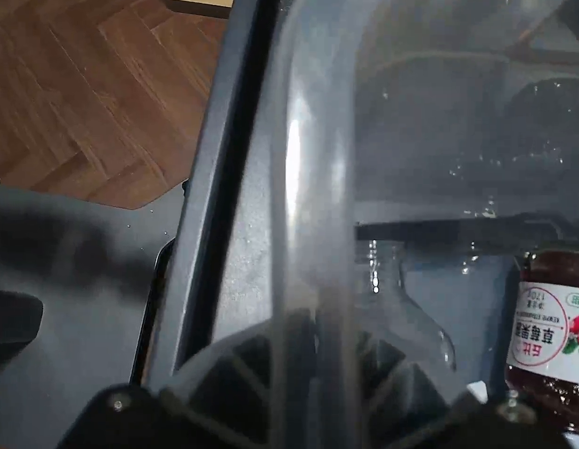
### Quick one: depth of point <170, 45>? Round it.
About 112 cm.

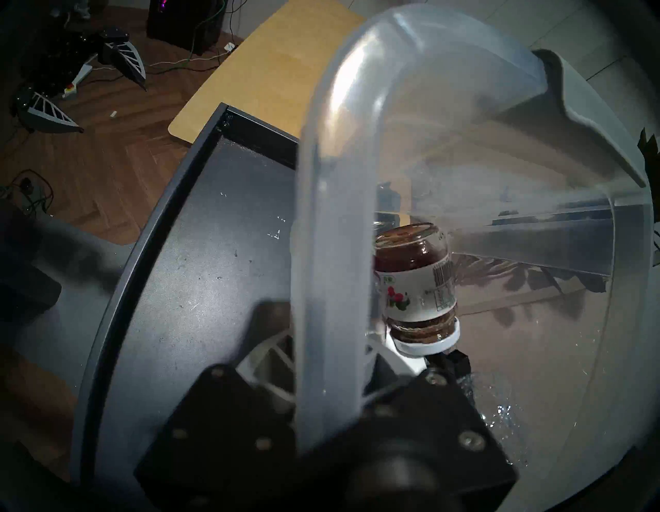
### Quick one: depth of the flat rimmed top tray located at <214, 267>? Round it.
About 34 cm.

